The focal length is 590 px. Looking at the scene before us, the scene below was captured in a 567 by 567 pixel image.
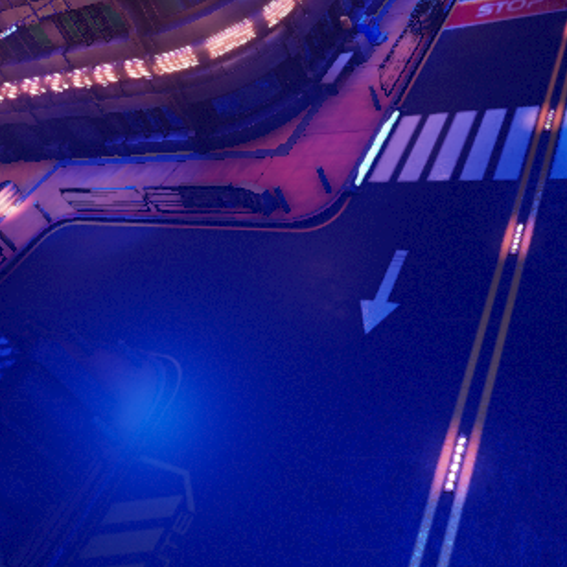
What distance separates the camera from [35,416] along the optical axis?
1491cm

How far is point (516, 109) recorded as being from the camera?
740 inches

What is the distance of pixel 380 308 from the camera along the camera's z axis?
15400 mm

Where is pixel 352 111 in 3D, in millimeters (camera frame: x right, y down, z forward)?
(2783, -6925, 22626)

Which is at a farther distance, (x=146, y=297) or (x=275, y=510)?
(x=146, y=297)

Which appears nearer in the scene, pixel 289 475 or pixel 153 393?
pixel 289 475

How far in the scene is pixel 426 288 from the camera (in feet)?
49.9

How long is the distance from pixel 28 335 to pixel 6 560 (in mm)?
8735

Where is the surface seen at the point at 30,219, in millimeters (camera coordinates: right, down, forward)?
(-11412, -3062, 27299)

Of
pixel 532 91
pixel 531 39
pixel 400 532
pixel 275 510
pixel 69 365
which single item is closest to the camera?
pixel 400 532

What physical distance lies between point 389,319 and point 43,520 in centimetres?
949

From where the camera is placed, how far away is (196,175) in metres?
24.0

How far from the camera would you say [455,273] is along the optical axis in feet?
49.7

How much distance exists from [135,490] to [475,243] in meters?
10.4

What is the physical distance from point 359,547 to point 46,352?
8.46 m

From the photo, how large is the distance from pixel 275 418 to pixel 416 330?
3.98 meters

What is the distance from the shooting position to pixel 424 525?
11.4 meters

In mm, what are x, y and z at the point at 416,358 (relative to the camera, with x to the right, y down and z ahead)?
(3151, 1654, 13917)

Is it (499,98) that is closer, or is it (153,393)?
(153,393)

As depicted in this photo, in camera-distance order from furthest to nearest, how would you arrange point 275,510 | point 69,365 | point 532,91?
point 532,91
point 69,365
point 275,510

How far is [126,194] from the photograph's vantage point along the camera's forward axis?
25.3 m

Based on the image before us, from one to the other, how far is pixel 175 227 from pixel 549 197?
516 inches

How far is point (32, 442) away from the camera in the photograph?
1464 cm
